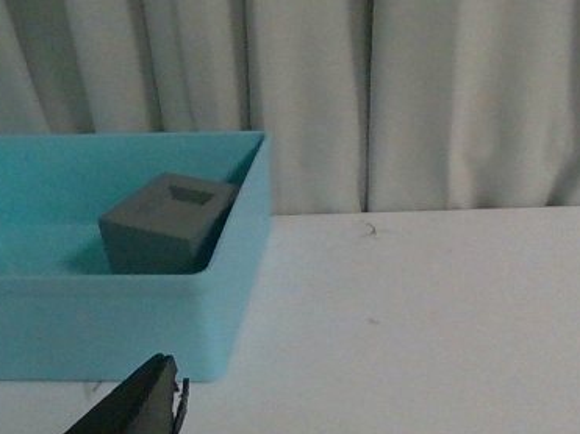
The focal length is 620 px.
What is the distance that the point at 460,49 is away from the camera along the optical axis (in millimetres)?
543

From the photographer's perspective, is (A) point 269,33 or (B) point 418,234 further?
(B) point 418,234

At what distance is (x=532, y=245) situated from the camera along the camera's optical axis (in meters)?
0.587

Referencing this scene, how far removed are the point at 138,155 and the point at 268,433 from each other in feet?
1.050

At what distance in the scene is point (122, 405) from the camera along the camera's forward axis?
0.284 ft

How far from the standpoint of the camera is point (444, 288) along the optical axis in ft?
1.785

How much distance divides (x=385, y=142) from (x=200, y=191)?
7.51 inches

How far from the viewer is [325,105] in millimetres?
598

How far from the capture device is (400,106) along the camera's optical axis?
58.7 centimetres

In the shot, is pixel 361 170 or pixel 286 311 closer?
pixel 286 311

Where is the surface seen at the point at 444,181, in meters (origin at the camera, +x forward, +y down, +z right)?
(0.633, -0.036, 0.160)

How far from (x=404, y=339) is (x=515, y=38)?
293mm

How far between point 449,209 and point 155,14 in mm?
347

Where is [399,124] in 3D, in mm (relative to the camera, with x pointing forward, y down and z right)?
(599, -90, 106)

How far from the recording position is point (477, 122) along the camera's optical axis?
603 millimetres

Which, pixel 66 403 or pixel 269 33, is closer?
pixel 66 403

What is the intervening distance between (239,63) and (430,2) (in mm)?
180

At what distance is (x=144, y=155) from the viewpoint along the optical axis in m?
0.629

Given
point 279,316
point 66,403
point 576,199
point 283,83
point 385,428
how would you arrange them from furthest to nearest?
point 576,199, point 283,83, point 279,316, point 66,403, point 385,428

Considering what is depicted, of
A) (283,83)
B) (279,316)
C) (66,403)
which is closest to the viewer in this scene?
(66,403)

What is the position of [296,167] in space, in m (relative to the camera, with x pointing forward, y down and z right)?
(0.635, -0.050, 0.007)

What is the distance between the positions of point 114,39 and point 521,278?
42.5 cm

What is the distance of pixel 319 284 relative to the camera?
22.18 inches
